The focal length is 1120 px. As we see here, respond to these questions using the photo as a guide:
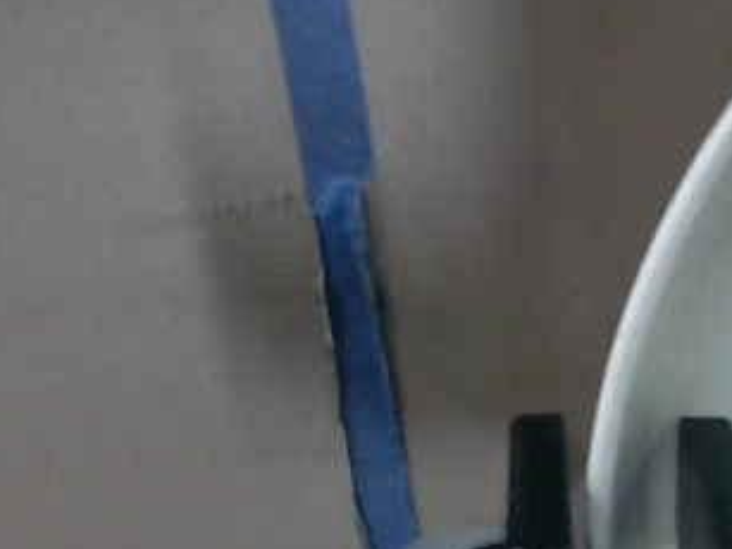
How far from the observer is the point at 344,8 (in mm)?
146

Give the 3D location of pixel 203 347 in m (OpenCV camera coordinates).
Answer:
(-0.023, 0.010, 0.164)

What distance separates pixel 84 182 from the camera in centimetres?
15.8

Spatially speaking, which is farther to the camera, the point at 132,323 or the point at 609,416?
the point at 132,323

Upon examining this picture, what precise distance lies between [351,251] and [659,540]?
0.192 feet

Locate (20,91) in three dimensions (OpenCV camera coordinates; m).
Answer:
(-0.045, -0.024, 0.154)

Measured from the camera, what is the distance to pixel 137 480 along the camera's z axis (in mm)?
173

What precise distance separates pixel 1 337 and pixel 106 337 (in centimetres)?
1.4

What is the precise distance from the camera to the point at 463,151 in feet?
0.494

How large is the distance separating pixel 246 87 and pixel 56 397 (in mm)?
54

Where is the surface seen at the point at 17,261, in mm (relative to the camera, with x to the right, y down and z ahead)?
(-47, -2, 163)

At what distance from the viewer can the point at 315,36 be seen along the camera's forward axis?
0.147m

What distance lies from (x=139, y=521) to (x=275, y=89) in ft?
0.228

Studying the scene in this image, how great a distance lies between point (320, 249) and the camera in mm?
158

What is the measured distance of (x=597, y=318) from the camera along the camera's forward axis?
0.515ft

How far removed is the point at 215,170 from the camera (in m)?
0.155

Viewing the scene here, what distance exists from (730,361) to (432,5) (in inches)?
2.46

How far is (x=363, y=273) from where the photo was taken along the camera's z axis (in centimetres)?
15.8
